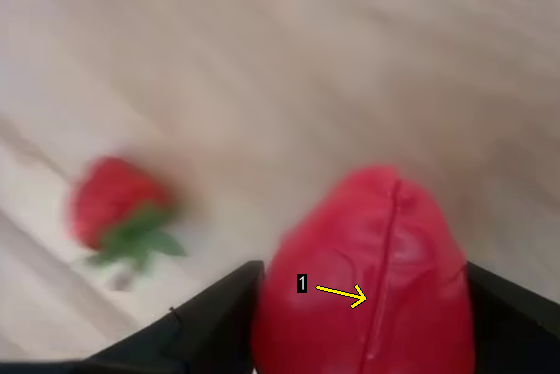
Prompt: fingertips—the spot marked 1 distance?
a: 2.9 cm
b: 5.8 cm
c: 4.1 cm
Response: c

